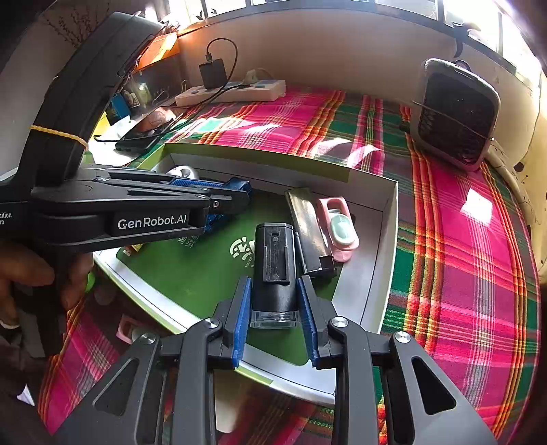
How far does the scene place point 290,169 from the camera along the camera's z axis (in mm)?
168

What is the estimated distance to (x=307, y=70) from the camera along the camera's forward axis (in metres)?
0.36

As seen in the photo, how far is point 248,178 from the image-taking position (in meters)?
0.19

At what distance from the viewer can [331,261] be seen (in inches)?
5.09

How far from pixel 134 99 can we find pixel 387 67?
0.64 m

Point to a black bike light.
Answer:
(274, 274)

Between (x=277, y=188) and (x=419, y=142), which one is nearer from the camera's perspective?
(x=277, y=188)

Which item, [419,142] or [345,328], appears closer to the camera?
[345,328]

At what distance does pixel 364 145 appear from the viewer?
0.720 feet

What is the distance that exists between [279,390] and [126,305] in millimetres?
138

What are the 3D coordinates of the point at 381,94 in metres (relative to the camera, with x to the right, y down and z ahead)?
(0.224, -0.275, 0.323)

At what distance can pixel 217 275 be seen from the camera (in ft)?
0.47

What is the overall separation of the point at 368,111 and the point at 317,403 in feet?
1.25

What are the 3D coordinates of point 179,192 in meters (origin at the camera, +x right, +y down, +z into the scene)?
(-0.044, -0.018, 0.094)

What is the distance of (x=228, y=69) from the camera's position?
41.5 cm

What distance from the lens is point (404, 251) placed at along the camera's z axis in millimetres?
139

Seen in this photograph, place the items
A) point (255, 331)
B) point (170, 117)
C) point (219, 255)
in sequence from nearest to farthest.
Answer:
1. point (255, 331)
2. point (219, 255)
3. point (170, 117)

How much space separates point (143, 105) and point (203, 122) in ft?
1.09
